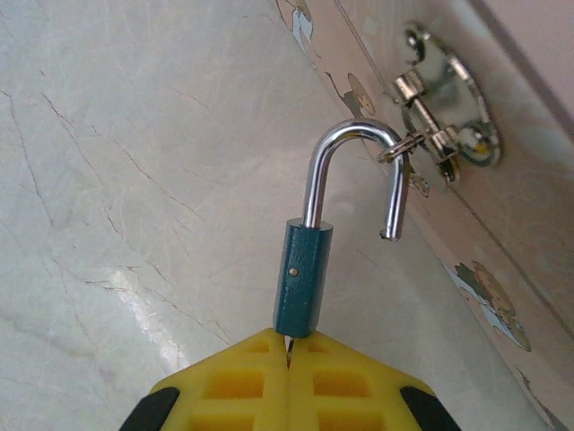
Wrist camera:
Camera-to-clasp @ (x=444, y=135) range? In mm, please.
56

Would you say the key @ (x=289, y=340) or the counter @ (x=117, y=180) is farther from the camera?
counter

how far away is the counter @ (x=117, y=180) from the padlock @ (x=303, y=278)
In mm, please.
94

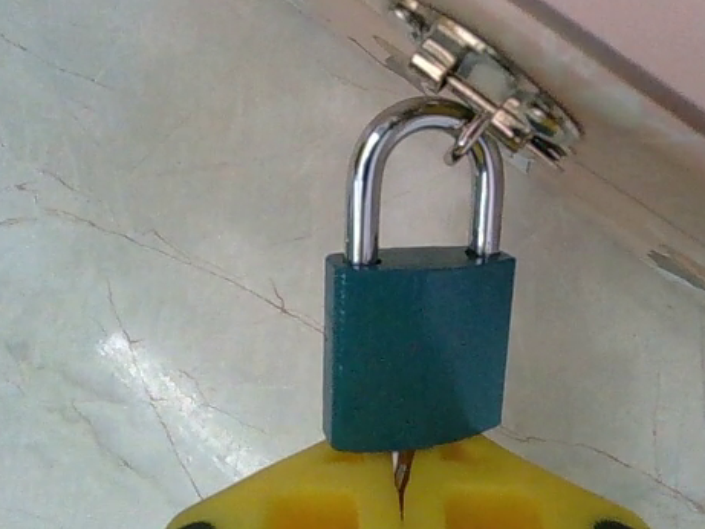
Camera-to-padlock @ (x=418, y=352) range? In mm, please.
75

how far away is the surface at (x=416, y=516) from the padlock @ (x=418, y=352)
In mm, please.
19

